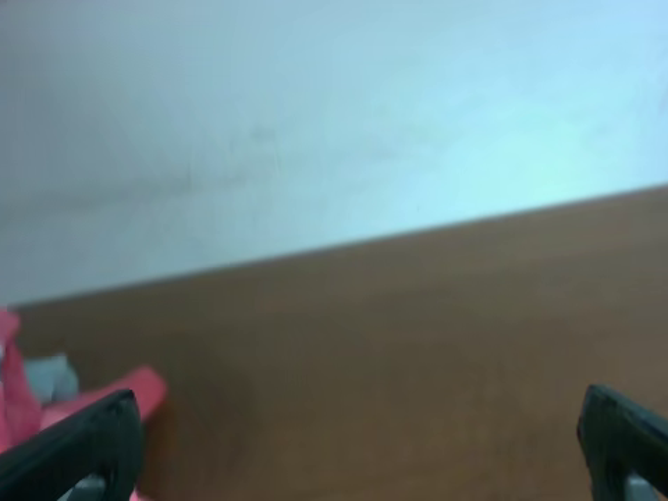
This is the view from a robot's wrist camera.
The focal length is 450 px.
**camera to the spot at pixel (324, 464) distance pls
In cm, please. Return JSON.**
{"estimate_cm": 31.3}

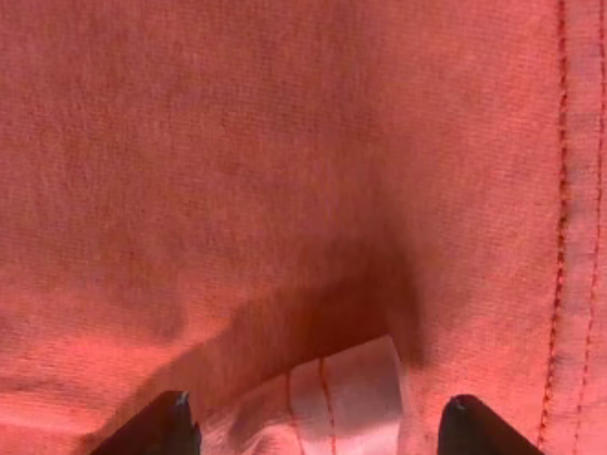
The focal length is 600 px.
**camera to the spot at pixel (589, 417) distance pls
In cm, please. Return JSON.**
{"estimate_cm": 11.0}

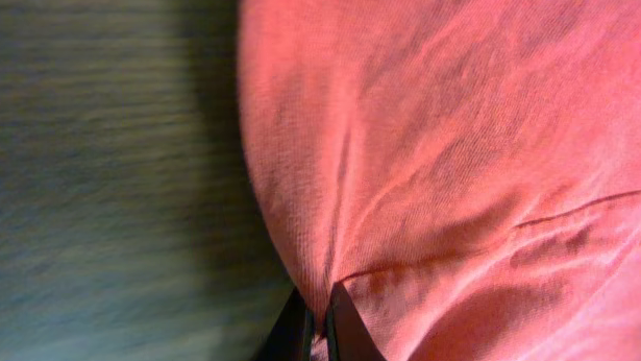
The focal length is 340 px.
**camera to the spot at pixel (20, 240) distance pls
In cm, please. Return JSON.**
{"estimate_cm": 7.6}

